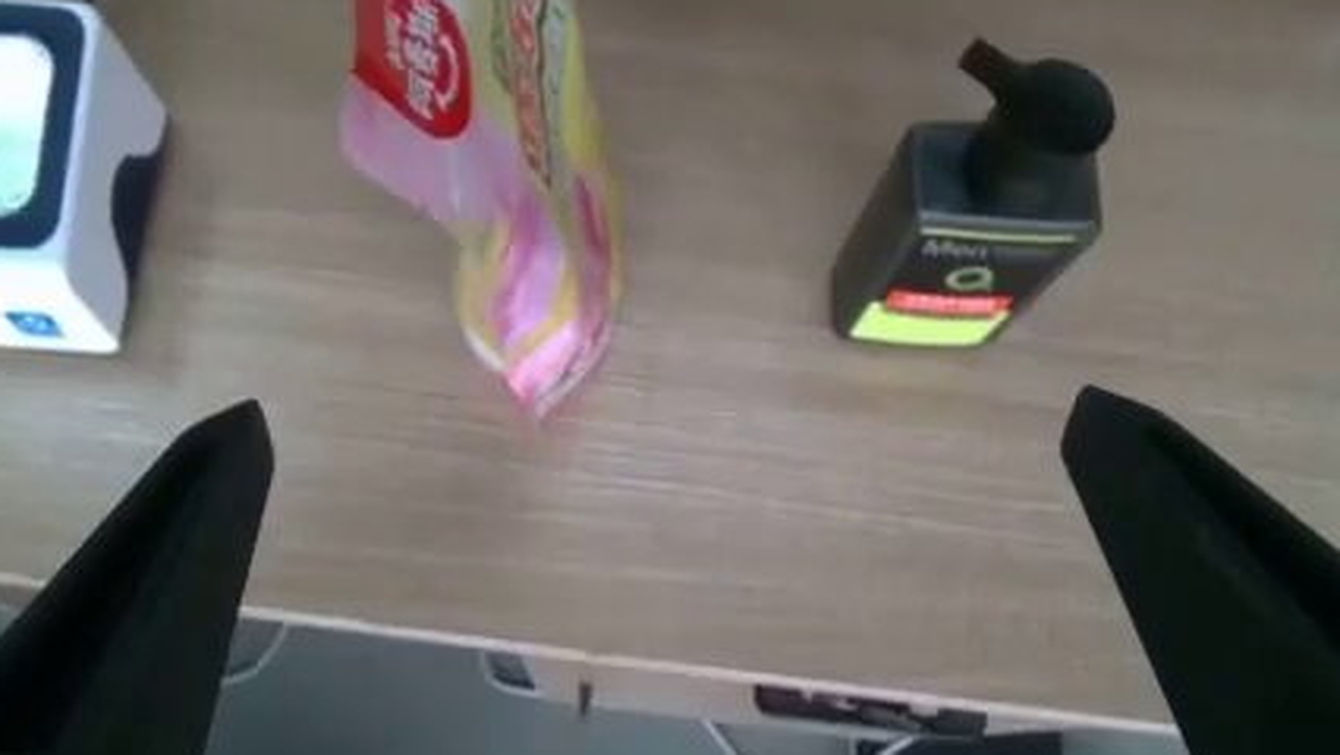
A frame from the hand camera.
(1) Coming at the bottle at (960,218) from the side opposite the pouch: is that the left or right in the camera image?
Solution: right
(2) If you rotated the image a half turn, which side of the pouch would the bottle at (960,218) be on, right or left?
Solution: left
